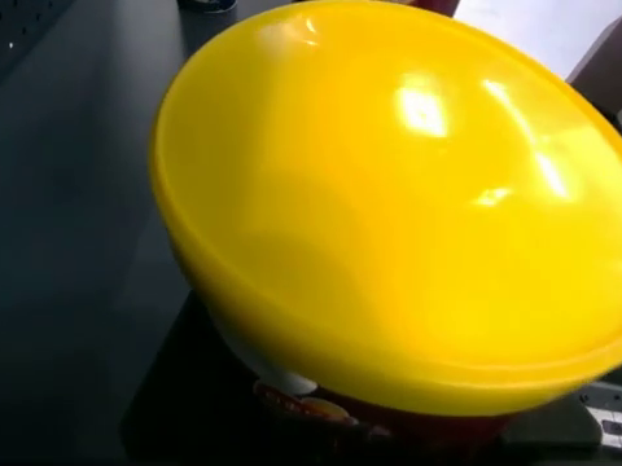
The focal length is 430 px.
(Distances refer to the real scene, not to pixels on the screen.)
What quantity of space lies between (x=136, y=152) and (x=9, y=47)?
0.158 meters

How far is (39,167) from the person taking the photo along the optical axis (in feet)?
0.955

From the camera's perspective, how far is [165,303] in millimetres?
245

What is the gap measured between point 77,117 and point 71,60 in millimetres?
83

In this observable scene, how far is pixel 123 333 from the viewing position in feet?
0.756

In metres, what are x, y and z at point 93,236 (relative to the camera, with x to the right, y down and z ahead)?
(-0.137, 0.002, 0.263)

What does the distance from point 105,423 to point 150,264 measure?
0.302 feet

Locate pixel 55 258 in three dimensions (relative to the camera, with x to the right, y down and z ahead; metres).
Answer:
(-0.153, 0.015, 0.249)

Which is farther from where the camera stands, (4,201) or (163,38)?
(163,38)

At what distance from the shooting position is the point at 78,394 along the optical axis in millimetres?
208

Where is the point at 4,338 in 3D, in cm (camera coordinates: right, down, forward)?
(-16.1, 5.5, 21.7)

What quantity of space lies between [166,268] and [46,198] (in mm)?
99

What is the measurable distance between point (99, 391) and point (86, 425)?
16 millimetres

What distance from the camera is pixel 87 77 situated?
36.1 cm

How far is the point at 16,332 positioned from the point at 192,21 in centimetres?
35.2

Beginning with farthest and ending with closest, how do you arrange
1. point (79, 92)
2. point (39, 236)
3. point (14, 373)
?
point (79, 92) → point (39, 236) → point (14, 373)

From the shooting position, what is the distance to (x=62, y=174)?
11.44 inches

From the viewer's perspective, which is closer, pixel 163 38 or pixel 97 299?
pixel 97 299

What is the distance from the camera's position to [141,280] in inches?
9.86

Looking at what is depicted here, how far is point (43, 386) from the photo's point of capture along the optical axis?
0.680ft

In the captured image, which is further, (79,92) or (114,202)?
(79,92)

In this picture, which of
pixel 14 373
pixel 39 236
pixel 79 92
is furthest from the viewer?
pixel 79 92

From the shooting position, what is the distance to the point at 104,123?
1.073 ft
